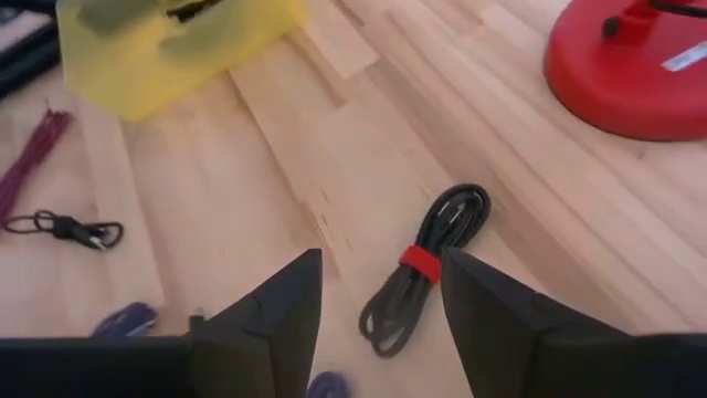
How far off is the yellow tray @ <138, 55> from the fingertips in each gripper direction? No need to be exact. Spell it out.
left twenty-one centimetres, up seven centimetres and forward twenty-seven centimetres
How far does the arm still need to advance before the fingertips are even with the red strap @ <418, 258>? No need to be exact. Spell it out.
eleven centimetres
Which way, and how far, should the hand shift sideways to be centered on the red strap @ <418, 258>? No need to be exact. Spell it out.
right three centimetres
